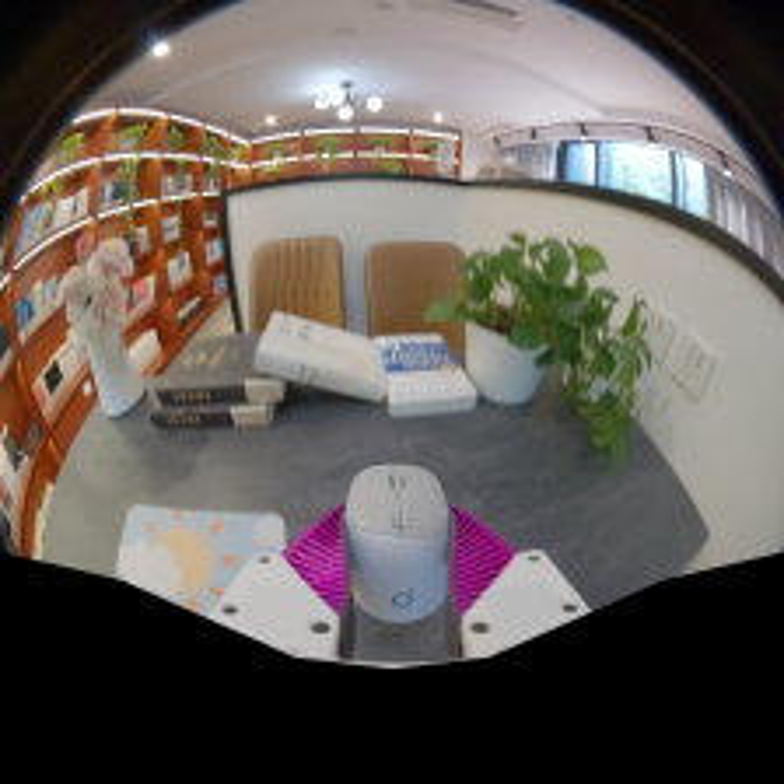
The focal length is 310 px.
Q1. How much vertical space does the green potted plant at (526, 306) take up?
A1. approximately 27.3 cm

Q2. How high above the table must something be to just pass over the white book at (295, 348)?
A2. approximately 10.7 cm

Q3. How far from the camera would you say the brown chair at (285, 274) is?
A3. approximately 117.2 cm

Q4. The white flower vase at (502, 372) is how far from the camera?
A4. approximately 46.8 cm

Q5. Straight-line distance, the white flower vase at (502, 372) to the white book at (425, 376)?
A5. approximately 12.8 cm

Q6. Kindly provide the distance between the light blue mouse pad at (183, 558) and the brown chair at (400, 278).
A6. approximately 101.0 cm

